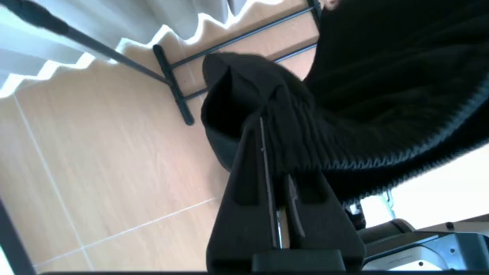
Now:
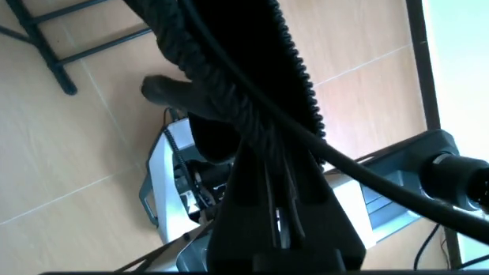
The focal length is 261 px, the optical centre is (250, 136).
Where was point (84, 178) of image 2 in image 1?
[192, 199]
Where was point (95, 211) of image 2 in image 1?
[199, 229]
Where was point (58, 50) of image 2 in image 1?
[183, 89]
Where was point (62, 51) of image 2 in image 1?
[186, 89]
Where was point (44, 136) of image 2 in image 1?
[166, 159]
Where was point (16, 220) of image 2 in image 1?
[140, 228]
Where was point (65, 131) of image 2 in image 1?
[182, 156]
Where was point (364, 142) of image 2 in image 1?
[486, 185]
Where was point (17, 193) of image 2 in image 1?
[143, 205]
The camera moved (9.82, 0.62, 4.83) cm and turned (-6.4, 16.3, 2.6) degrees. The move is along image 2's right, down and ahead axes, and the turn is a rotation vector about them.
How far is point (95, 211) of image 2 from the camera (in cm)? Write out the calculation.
Same point in image 1: (199, 229)
Lens distortion: small
With the camera's turn undone = (199, 229) rotated by (6.4, -16.3, -2.6) degrees = (123, 209)
Shift in x = 123 − 95 = 28 px
Pixels from centre = 123 − 250 = -127 px
Depth = (focal length × move right − pixels from centre × move ahead) / shift = (261 × 9.82 − (-127) × 4.83) / 28 = (2563.02 − (-613.41)) / 28 = 3176.43 / 28 = 113.4 cm
